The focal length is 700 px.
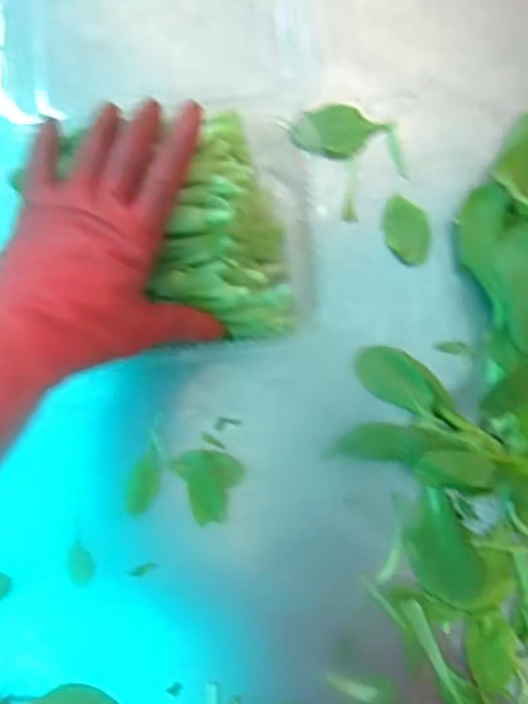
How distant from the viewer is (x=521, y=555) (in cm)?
46.7

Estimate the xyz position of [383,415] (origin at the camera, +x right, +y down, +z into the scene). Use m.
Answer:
(0.083, 0.045, 0.481)

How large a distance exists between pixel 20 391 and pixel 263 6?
0.34 metres

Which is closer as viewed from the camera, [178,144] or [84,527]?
[178,144]

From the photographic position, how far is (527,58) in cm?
50.1

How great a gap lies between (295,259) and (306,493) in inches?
6.45

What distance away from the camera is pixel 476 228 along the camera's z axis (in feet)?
1.56

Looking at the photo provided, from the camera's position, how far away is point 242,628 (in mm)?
478

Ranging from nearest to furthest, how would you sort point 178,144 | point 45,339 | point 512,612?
point 45,339
point 178,144
point 512,612

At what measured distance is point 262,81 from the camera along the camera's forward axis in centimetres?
50.4

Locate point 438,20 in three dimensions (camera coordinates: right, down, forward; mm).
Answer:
(124, -233, 511)

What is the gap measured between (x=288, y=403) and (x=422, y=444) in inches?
3.85

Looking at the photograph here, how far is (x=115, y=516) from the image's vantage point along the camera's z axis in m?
0.49

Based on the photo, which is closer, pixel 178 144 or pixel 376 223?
pixel 178 144

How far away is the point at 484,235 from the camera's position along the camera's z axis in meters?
0.47

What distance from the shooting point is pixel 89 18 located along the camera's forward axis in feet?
1.75

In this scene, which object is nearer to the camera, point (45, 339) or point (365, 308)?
point (45, 339)

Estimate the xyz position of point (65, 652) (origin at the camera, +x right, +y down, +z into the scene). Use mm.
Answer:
(-143, 217, 490)

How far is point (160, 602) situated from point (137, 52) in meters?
0.40

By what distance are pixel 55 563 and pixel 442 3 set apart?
1.582ft

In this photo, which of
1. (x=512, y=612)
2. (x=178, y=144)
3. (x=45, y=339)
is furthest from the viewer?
(x=512, y=612)

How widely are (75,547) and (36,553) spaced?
28mm

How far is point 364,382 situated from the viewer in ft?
1.59
